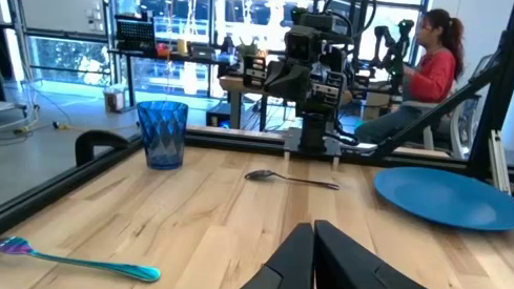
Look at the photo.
Moving forward 10 centimeters along where it's aimed, does the hand stay short of the fork at pixel 14,246?
(1) No
(2) Yes
(2) Yes

For alignment with the fork at pixel 14,246, what lateral step should the arm take?
(1) right by 28.7 centimeters
(2) left by 28.7 centimeters
(2) left by 28.7 centimeters

Along the gripper frame's vertical axis, how far is the fork at pixel 14,246 from where the gripper points?
(1) down by 13.2 centimeters
(2) up by 13.2 centimeters
(1) down by 13.2 centimeters

